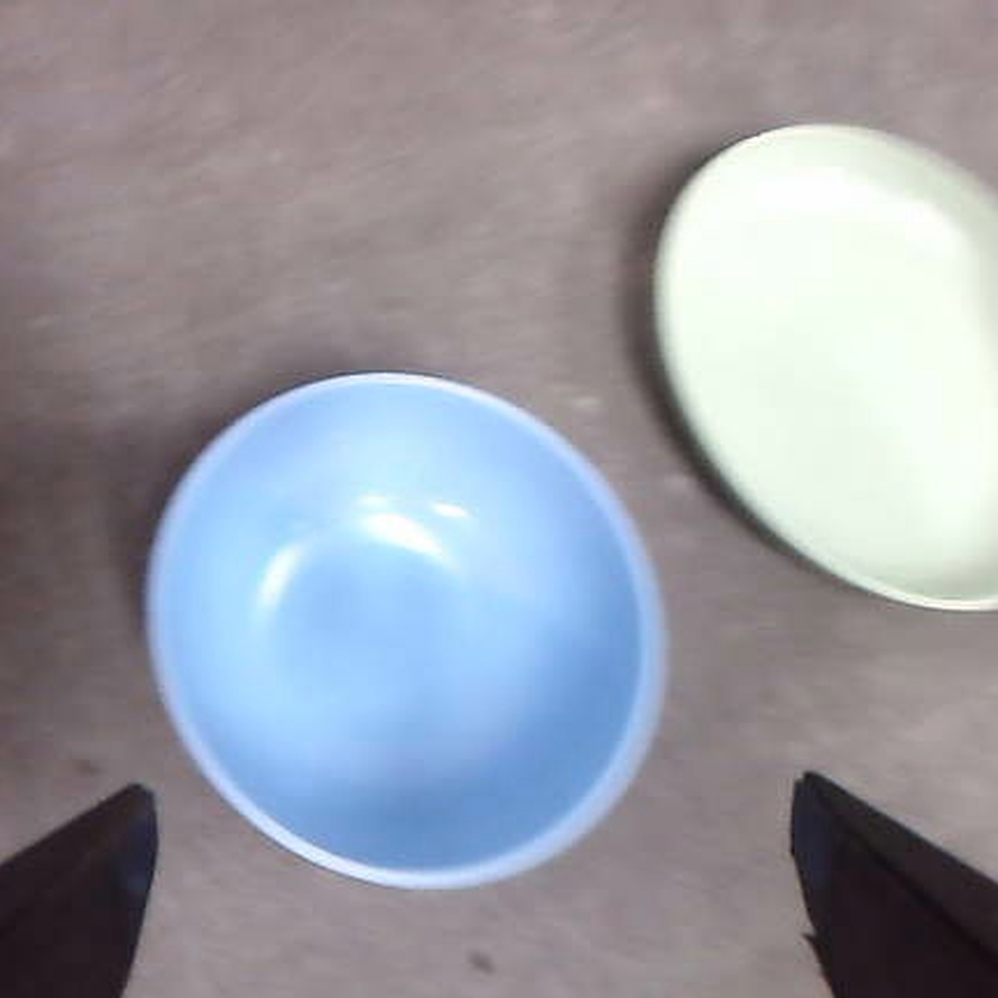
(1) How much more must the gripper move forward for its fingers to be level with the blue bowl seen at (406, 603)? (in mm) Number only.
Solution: 193
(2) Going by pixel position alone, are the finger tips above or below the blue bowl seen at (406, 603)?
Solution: below
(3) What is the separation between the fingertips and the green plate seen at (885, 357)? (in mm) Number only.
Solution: 359
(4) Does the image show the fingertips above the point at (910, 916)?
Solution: yes
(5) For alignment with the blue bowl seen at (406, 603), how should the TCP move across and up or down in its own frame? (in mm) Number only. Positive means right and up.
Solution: (-23, -56)
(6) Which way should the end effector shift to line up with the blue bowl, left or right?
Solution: left
